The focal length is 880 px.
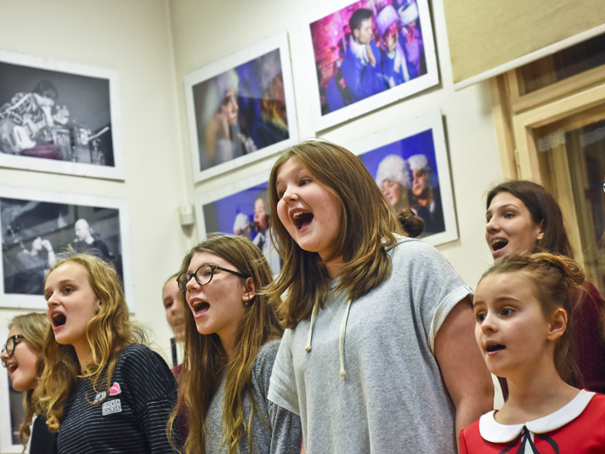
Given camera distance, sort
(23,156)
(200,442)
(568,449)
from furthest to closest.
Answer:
(23,156), (200,442), (568,449)

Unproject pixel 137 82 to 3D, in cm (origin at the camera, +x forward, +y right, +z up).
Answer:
(851, -161, 140)

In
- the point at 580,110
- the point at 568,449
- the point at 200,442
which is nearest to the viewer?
the point at 568,449

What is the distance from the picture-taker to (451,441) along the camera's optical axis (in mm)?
2563

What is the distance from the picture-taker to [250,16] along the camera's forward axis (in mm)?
8060

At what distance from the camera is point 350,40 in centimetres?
707

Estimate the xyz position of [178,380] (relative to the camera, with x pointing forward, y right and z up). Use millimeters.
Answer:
(4228, -597, -740)

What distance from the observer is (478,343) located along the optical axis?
2.55m

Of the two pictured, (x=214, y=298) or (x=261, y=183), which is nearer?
(x=214, y=298)

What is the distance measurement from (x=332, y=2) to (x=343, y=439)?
5.31 metres

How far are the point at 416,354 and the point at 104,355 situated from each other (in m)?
2.08

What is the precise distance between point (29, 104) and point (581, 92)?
15.5ft

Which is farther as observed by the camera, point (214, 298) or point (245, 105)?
point (245, 105)

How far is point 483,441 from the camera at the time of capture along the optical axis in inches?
97.4

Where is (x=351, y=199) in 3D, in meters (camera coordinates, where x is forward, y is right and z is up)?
(2.92, 0.16, 0.09)

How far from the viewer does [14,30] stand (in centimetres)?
783

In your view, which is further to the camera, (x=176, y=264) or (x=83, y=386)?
(x=176, y=264)

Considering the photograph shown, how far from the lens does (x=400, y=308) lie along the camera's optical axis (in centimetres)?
262

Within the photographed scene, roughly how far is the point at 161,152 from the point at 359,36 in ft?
8.12

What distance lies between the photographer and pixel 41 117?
306 inches

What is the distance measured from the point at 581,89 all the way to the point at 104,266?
314cm

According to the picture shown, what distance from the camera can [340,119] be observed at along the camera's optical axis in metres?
7.10

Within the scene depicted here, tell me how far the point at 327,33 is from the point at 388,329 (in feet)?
16.5
